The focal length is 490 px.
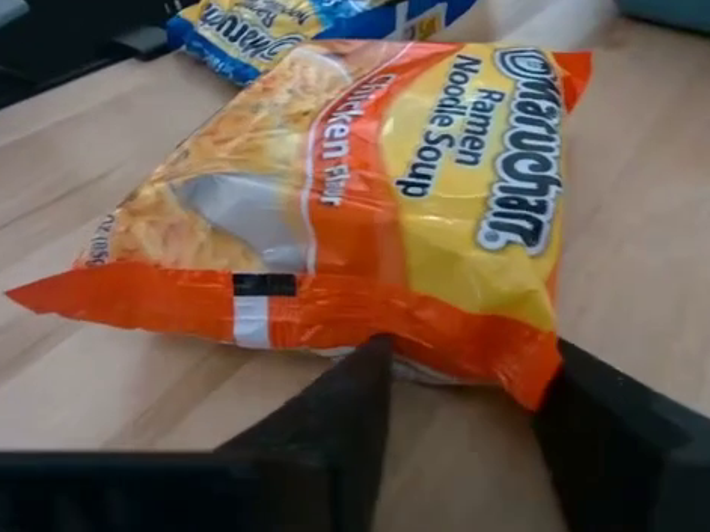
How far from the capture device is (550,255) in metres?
0.095

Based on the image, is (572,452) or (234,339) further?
(234,339)

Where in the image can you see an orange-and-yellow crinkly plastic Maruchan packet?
(361,190)

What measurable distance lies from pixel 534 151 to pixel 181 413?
0.305 feet

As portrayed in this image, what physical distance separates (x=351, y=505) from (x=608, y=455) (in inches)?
1.44

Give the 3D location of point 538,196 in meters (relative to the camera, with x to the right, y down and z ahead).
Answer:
(0.040, -0.015, 0.102)

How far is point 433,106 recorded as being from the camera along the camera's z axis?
12.4cm

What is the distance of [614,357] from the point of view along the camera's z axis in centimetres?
8.5

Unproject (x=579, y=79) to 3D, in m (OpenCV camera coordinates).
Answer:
(0.068, -0.057, 0.141)

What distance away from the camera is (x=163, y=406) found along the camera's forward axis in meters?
0.096

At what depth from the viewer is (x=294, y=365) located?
0.101 meters

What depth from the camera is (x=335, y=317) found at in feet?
0.320

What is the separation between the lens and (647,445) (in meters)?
0.056

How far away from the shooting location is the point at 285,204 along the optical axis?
0.102 m

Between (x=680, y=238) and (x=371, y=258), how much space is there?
7.1 centimetres

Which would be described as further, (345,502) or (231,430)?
(231,430)

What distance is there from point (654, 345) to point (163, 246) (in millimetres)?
95
